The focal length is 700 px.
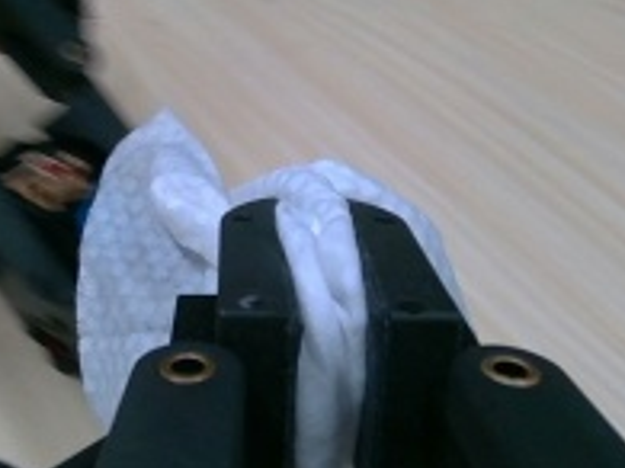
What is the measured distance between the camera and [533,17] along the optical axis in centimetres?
34.6

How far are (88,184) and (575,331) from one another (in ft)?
0.49

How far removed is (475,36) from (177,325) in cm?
27.9

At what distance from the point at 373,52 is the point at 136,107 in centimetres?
11.0

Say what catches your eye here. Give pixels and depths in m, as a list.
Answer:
- white wipe [200, 238]: 0.099 m

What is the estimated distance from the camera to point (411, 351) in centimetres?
7.6

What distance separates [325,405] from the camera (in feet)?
0.27

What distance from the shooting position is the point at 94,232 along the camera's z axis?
4.53 inches

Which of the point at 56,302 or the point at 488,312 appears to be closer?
the point at 56,302

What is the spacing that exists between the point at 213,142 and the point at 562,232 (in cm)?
12.7

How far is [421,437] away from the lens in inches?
3.11

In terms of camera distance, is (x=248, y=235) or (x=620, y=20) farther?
(x=620, y=20)

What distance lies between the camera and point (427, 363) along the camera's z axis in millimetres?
77

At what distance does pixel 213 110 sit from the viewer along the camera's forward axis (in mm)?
273

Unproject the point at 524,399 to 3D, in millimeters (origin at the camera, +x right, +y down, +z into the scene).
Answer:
(19, 15, 66)

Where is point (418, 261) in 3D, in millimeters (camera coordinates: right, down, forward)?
(13, 3, 88)

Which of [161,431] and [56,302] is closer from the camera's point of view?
[161,431]

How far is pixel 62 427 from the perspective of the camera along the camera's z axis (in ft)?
0.58
